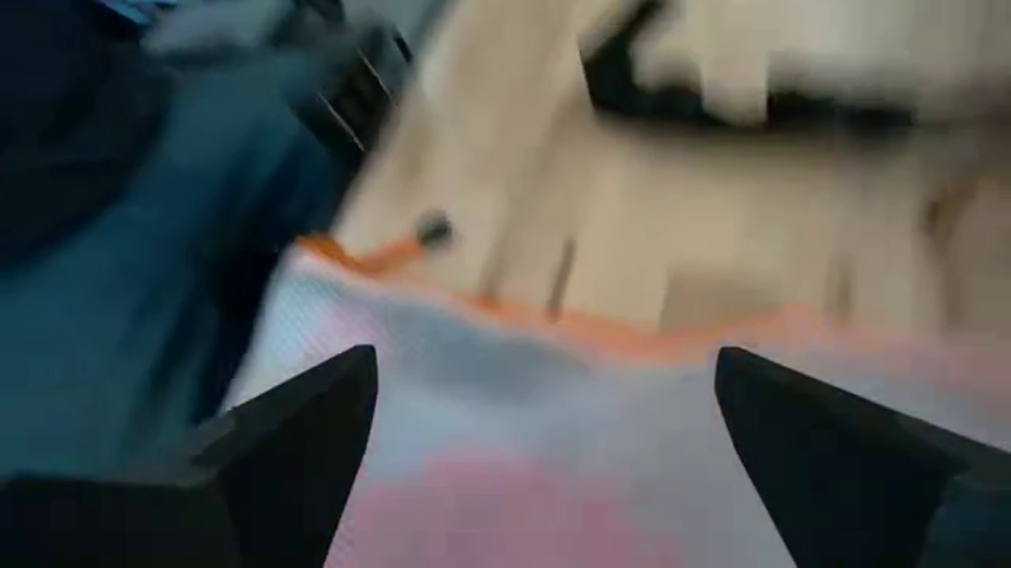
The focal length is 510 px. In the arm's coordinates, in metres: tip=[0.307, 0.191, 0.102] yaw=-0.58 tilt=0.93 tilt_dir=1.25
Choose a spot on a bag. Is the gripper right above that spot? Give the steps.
Bag: at (632, 426)
Spot straight below the gripper: (623, 463)
Gap right in the picture ≈ 0.006 m
Gap up in the picture ≈ 0.013 m
Picture right, in the arm's axes = (cos(yaw), sin(yaw)) = (cos(-0.58), sin(-0.58)) = (0.836, -0.548)
Picture up, in the arm's axes = (-sin(yaw), cos(yaw)) = (0.548, 0.836)
Move = gap right · picture right + gap up · picture up = 0.006 · (0.836, -0.548) + 0.013 · (0.548, 0.836) = (0.012, 0.008) m
Goal = tip + move = (0.307, 0.191) + (0.012, 0.008) = (0.319, 0.199) m
Distance to move = √(0.012² + 0.008²) = 0.014 m
Lined up (within 0.02 m)? 0.014 < 0.02, so yes
